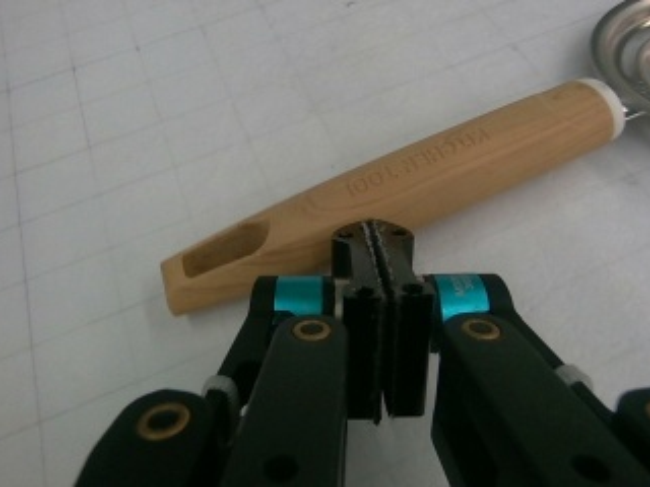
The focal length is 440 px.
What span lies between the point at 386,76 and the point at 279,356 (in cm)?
11.3

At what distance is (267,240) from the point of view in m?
0.10

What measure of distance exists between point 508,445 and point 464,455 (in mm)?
18

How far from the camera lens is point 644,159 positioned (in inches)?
4.90

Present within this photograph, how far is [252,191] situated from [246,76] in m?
0.05

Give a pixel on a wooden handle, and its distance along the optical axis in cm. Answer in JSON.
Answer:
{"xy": [401, 191], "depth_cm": 11.3}

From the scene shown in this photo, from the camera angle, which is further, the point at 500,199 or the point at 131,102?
the point at 131,102

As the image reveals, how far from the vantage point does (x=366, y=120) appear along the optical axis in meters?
0.14

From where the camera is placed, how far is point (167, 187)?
0.13 m

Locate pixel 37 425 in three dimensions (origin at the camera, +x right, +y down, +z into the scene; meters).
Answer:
(-0.068, 0.043, 0.104)

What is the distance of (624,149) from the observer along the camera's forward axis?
127 mm

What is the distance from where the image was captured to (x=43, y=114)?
0.15 meters

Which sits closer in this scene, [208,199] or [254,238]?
[254,238]

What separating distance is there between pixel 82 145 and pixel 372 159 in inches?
3.68

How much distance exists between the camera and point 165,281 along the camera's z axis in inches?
4.35

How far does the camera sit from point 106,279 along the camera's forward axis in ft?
0.39

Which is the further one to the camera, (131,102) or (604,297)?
(131,102)

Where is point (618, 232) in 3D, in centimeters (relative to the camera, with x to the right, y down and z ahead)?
(7.7, -0.3, 11.5)
